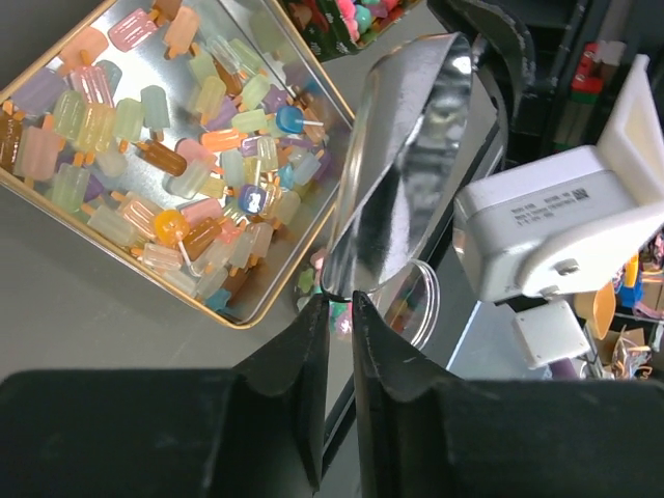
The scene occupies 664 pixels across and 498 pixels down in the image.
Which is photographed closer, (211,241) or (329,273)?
(329,273)

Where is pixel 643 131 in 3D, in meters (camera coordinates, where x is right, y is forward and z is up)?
(0.079, 0.103, 0.030)

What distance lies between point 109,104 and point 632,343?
10.686ft

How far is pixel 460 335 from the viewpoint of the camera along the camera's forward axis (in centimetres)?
56.8

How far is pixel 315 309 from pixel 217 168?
204 mm

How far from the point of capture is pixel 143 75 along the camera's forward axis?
25.4 cm

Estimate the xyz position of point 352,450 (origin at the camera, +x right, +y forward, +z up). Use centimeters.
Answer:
(1.7, 44.6, -22.3)

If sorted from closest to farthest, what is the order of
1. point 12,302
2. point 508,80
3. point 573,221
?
point 573,221 → point 508,80 → point 12,302

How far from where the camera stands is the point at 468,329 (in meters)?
0.58

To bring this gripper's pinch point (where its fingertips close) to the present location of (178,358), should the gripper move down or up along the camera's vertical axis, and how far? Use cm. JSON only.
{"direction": "down", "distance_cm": 6.2}

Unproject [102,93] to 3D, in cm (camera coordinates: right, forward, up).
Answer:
(-13.9, 23.8, 9.2)

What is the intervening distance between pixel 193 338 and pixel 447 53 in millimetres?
264

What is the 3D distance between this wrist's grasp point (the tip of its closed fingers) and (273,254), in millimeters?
178

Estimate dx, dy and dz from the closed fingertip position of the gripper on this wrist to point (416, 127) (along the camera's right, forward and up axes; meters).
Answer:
(0.024, -0.023, 0.057)

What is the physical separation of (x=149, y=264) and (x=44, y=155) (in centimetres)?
8.5

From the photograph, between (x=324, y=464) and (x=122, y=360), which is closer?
(x=122, y=360)

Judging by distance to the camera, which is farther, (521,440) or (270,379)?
(270,379)

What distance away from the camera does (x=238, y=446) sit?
0.127 feet

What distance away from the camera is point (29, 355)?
0.24 meters

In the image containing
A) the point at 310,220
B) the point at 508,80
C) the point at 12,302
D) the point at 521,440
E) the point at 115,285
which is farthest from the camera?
the point at 310,220

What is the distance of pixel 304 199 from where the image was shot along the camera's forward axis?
338mm

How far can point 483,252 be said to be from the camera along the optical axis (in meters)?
0.11

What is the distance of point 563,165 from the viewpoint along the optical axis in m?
0.11

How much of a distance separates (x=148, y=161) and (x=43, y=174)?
5.8 centimetres

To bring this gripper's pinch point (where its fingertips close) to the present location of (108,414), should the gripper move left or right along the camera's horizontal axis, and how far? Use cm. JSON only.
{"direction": "left", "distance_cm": 1.9}

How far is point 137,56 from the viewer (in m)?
0.25

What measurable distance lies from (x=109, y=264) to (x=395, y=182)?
0.703 ft
